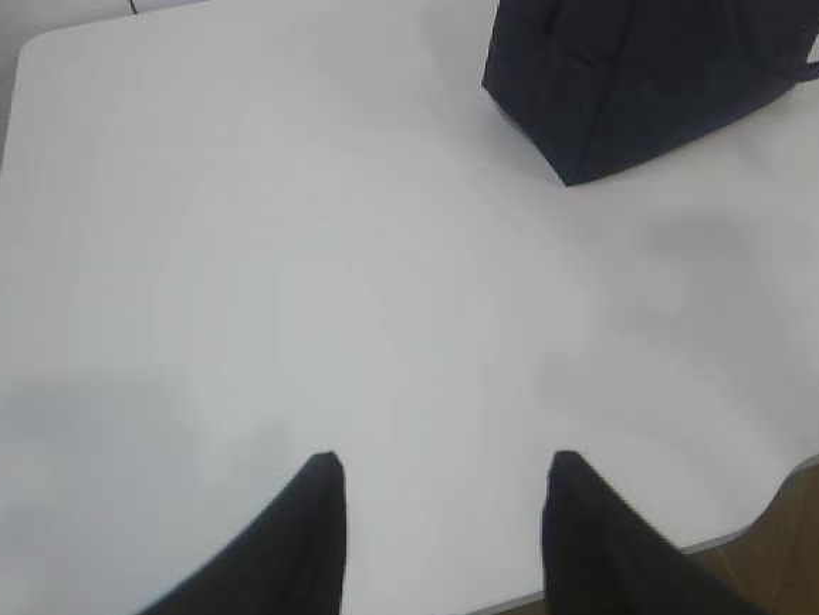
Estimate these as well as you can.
1. Should the gripper go up or down in the onboard camera view so it's aimed squarely at the handle @ (798, 71)?
Judging by the wrist camera, the tool tip reaches alignment with the handle @ (798, 71) by moving up.
2. Should the gripper go up or down in the onboard camera view so it's aimed squarely at the bag @ (612, 84)?
Judging by the wrist camera, the tool tip reaches alignment with the bag @ (612, 84) by moving up.
3. How far in the gripper's pointing direction does the bag @ (612, 84) lie beyond the fingertips? Report lengths in centimetres.
For the fingertips to be even with the bag @ (612, 84), the arm must advance 37.3 centimetres.
